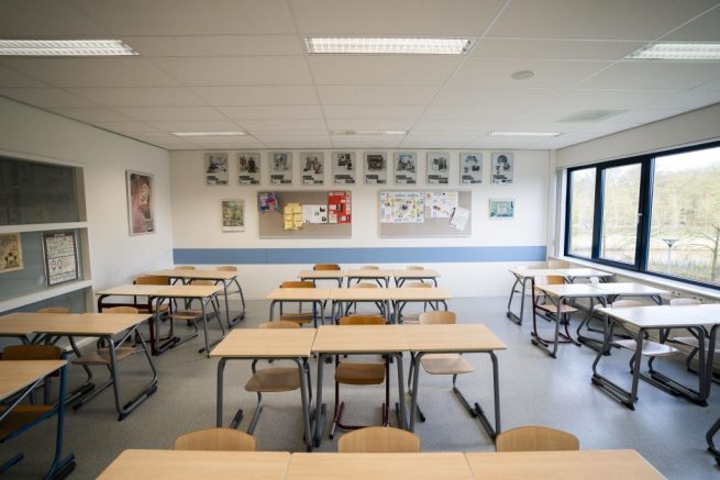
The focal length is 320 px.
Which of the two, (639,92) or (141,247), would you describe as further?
(141,247)

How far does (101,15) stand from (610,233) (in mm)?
6910

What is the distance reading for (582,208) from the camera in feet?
19.8

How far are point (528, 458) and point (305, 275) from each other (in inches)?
159

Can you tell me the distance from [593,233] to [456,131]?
3.22 m

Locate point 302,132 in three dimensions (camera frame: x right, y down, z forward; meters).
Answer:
(-0.87, -1.64, 4.85)

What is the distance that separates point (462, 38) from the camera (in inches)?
88.2

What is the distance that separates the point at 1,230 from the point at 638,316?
6.29 metres

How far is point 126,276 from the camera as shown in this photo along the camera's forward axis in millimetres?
4980

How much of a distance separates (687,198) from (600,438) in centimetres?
363

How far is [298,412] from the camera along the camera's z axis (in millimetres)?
2795

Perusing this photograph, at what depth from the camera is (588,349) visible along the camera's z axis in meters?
4.12

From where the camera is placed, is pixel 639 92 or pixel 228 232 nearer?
pixel 639 92

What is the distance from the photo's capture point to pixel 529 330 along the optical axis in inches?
187

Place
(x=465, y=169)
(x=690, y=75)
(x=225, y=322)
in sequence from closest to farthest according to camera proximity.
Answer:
(x=690, y=75) < (x=225, y=322) < (x=465, y=169)

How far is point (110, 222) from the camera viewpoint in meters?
4.65

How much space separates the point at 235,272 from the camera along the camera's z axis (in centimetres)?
530

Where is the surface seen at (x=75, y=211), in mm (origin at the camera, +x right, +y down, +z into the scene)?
(-3757, -377, 4195)

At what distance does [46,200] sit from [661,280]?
26.0 feet

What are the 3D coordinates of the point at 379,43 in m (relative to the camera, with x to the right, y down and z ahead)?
(0.15, -1.45, 2.34)

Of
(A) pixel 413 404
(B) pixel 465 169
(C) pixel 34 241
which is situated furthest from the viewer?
(B) pixel 465 169

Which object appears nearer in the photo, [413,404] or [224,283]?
[413,404]

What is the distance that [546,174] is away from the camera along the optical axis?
6.38m
